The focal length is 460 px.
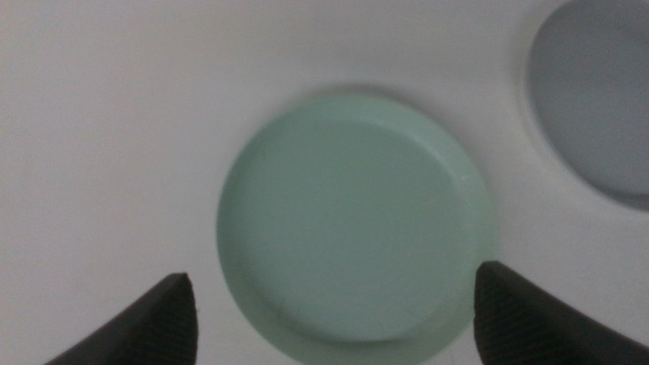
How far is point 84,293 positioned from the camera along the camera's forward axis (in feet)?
0.897

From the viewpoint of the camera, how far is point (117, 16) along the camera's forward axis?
0.322 meters

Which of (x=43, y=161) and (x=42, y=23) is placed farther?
(x=42, y=23)

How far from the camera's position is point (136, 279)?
0.279m

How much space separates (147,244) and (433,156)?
199 mm

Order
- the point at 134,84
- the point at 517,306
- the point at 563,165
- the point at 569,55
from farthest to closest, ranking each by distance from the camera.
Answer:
the point at 569,55 → the point at 563,165 → the point at 134,84 → the point at 517,306

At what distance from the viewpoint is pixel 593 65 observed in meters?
0.366

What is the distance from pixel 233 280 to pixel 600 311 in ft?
0.816

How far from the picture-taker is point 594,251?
1.072 feet

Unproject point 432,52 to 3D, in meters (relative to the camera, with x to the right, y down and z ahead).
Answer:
(0.079, -0.101, 0.351)

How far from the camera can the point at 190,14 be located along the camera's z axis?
330mm

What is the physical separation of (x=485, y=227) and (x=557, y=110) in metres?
0.118

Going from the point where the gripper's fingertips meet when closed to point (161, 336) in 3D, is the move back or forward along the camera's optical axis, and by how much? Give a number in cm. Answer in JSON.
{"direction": "back", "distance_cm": 2.4}

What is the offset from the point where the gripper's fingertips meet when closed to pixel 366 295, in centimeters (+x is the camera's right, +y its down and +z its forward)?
(2.0, 4.3, 17.6)

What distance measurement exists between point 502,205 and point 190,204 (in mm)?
214

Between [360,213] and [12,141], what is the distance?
0.742 feet

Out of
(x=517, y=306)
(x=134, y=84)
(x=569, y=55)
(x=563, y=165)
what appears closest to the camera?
(x=517, y=306)

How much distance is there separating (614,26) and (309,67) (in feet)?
0.846

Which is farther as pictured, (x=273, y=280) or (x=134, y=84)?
(x=134, y=84)

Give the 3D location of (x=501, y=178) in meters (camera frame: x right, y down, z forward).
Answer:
(0.124, -0.004, 0.332)

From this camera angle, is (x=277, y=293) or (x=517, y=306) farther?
(x=277, y=293)

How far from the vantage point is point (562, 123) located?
348mm

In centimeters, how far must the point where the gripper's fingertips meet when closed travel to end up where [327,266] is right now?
17.9

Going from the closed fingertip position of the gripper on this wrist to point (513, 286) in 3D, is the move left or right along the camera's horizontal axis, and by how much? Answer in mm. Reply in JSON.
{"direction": "right", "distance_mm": 36}

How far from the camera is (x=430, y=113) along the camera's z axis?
0.338 m

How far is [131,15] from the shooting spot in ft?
1.062

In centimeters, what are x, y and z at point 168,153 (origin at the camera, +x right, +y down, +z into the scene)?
(-10.5, -2.1, 30.2)
